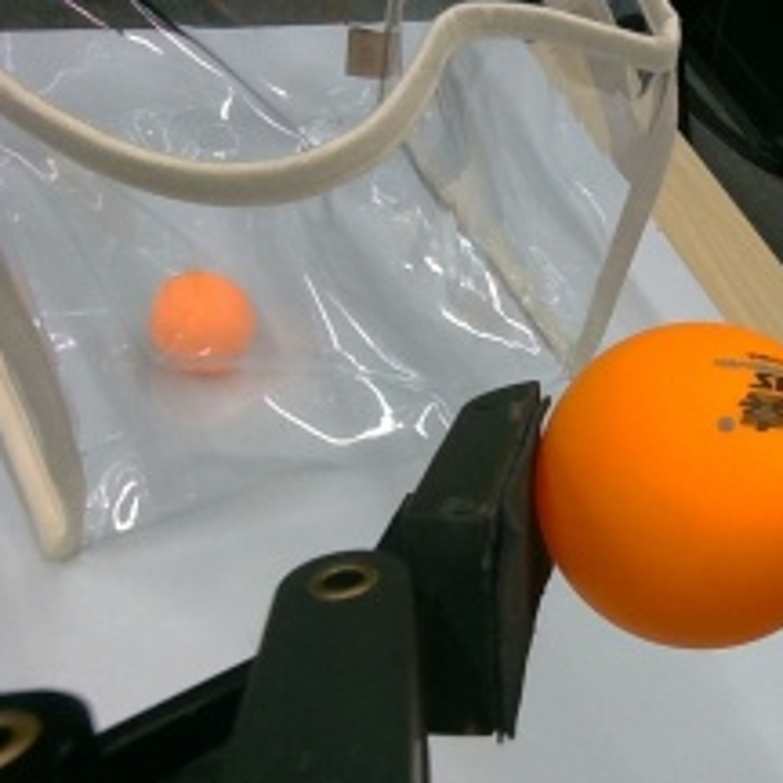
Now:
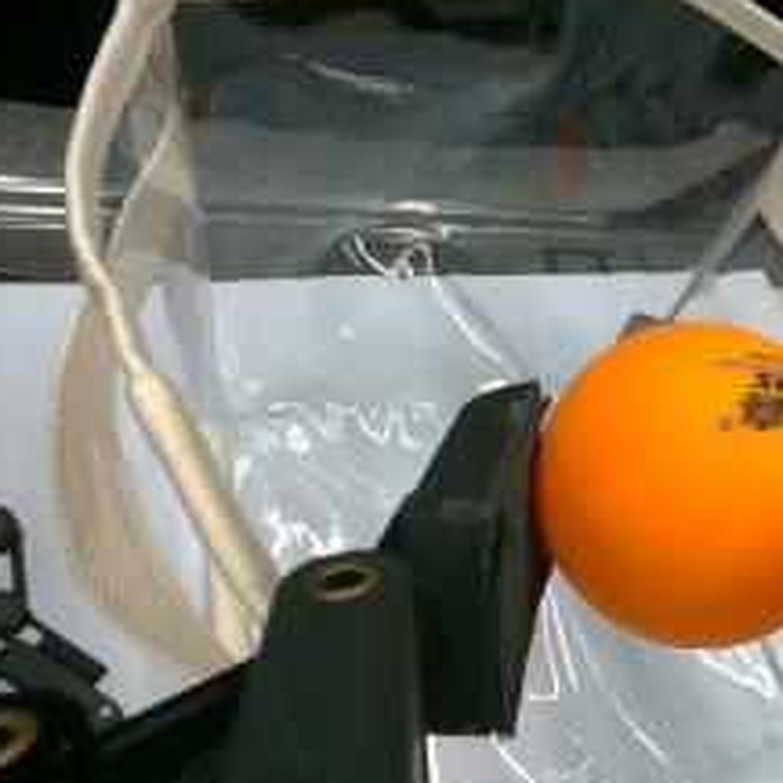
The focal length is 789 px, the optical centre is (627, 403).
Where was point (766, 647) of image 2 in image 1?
[529, 315]
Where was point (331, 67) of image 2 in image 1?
out of view
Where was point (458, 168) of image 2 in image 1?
out of view
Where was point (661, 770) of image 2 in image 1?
[435, 412]
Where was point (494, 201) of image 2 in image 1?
out of view
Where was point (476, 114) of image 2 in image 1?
out of view
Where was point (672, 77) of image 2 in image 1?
out of view
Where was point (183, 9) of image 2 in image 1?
out of view
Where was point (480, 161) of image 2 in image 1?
out of view
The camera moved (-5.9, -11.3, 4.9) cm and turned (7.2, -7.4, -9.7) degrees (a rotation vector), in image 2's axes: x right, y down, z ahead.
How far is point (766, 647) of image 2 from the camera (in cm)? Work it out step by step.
Match in image 1: (529, 315)
Lens distortion: small
Corrected for the turn = (529, 315) rotated by (-7.2, 7.4, 9.7) degrees = (639, 408)
Disparity in y = 408 - 647 = -239 px
Pixels from centre = 408 - 403 = 5 px
Depth = (focal length · move down - pixels from centre · move ahead) / disparity = (789 · (-11.3) - 5 · 4.9) / (-239) = (-8915.7 - 24.5) / (-239) = -8940.2 / (-239) = 37.4 cm
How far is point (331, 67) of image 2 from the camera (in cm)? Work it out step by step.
Match in image 1: out of view, so can't triangulate
Estimated depth ≈ 24.9 cm
